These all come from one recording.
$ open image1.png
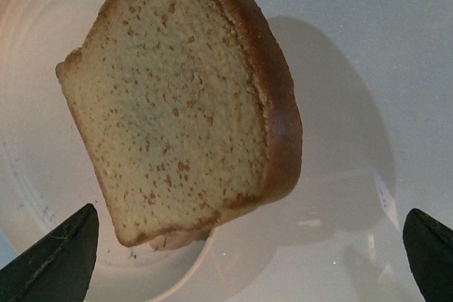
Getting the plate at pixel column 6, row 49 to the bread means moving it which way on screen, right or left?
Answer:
right
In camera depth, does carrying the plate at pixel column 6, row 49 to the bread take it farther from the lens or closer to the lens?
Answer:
closer
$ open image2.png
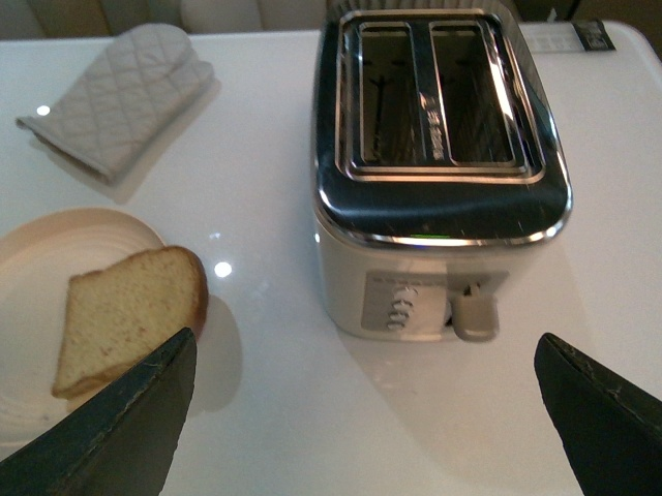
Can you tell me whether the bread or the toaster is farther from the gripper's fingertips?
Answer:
bread
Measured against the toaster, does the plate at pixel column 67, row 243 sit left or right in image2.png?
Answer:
left
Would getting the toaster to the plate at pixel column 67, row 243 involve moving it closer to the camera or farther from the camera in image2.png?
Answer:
farther
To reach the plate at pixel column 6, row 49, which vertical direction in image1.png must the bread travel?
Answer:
up
